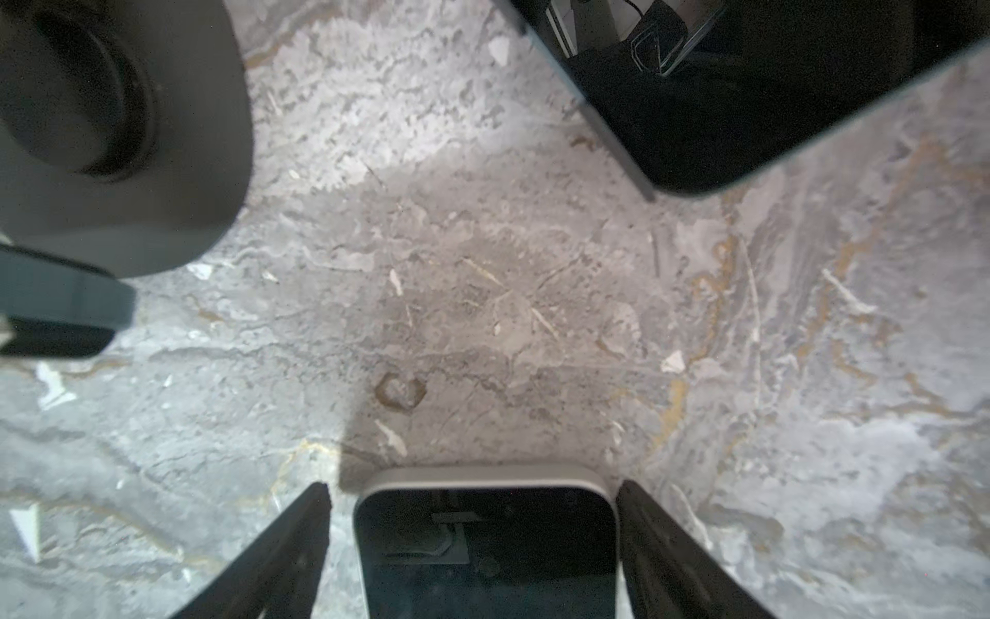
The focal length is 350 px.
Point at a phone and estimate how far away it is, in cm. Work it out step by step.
Location: (479, 542)
Edges: (357, 541), (617, 541)
Size in pixels = 617 - 357 = 260 px
Actual size ≈ 7.0 cm
Distance = focal length * actual size / size in pixels = 350 * 7.0 / 260 = 9.4 cm
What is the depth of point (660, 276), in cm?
8.9
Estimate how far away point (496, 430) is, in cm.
9.8
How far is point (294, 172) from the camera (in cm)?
8.9
